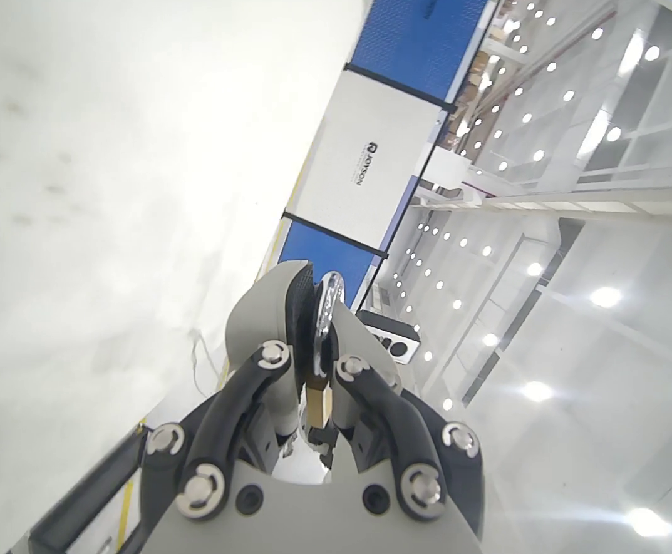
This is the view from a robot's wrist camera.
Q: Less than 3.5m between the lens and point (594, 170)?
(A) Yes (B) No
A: (B) No
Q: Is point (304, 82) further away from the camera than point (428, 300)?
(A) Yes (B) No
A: (B) No
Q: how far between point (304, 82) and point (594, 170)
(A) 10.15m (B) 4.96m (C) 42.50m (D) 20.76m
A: (A) 10.15m
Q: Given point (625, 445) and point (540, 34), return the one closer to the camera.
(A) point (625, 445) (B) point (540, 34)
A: (A) point (625, 445)
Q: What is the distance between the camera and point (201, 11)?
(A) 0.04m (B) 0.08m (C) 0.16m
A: (C) 0.16m
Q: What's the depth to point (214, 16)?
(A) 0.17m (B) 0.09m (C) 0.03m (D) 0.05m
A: (A) 0.17m
